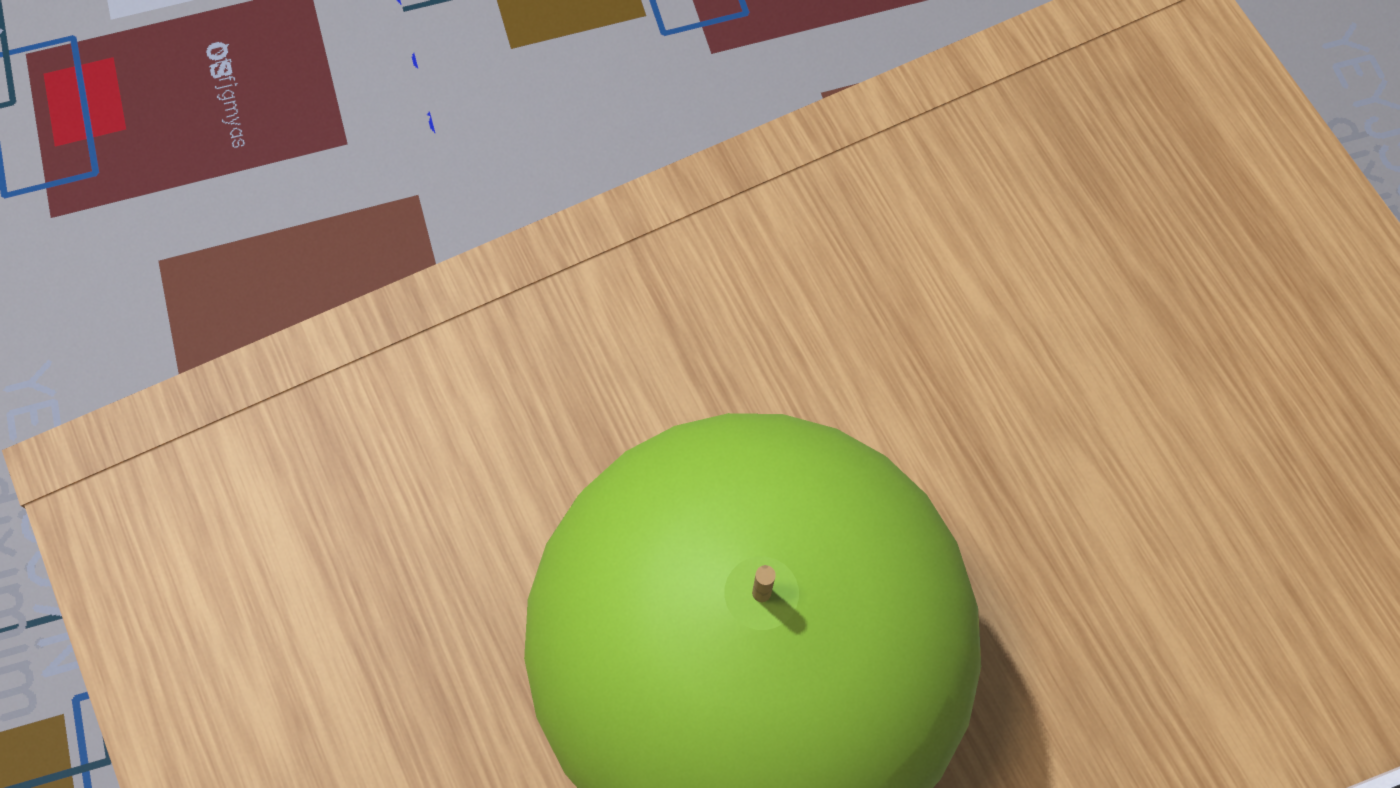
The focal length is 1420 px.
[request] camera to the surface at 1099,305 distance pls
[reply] Looks like 10.6 inches.
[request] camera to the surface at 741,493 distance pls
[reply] Looks like 7.6 inches.
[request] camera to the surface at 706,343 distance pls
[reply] Looks like 10.5 inches.
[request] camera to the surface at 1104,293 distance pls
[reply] Looks like 10.6 inches.
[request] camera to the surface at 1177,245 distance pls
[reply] Looks like 10.8 inches.
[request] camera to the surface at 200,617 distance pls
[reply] Looks like 9.7 inches.
